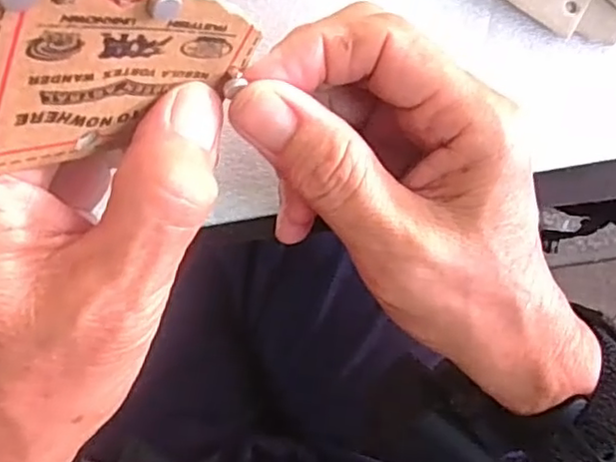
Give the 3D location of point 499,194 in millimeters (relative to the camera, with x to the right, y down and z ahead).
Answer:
(53, -10, 171)

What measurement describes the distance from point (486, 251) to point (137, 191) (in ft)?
0.30

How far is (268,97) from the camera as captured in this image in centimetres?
16.6

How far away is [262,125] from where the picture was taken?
168mm

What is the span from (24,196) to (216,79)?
0.174 ft

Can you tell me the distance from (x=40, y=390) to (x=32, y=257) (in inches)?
1.25

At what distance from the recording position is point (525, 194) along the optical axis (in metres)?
0.18

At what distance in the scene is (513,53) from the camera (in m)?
0.25

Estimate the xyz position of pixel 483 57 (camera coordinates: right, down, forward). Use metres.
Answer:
(0.072, -0.071, 0.247)

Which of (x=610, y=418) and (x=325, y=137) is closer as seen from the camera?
(x=325, y=137)

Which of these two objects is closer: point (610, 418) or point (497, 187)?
point (497, 187)

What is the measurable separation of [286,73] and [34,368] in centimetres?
9.4

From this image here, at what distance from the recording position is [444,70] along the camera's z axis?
169 mm

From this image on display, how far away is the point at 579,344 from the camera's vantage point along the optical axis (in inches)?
7.95

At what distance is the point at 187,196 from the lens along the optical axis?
0.15m

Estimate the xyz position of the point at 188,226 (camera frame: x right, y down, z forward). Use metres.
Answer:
(-0.028, -0.002, 0.158)

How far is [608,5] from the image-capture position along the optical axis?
244mm

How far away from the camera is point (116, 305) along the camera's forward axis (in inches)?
6.21

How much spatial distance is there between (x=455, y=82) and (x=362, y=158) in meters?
0.03

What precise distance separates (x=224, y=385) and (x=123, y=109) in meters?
0.31
